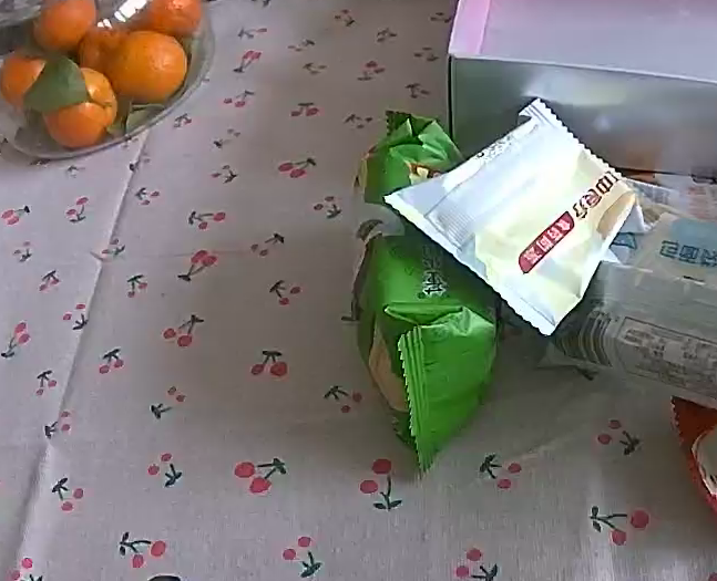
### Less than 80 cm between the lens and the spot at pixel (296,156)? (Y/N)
Y.

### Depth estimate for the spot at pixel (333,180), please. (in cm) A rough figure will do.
Around 36 cm.

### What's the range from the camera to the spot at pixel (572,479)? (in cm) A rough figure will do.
24 cm.

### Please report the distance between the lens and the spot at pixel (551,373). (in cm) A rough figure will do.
Around 27 cm.

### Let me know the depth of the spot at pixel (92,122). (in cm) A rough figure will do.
It's about 41 cm away.

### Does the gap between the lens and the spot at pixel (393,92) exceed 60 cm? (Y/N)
N.

